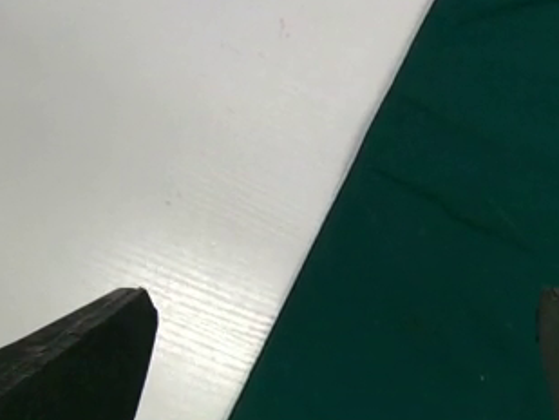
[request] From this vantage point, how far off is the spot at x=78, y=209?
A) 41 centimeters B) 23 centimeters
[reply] A
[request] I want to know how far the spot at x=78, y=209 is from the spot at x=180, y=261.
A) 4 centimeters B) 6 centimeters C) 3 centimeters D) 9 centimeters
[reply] B
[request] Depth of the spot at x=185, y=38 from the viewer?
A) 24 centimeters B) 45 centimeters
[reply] B
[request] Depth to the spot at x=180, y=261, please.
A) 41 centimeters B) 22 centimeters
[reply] A
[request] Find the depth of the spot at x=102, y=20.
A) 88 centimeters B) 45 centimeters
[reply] B
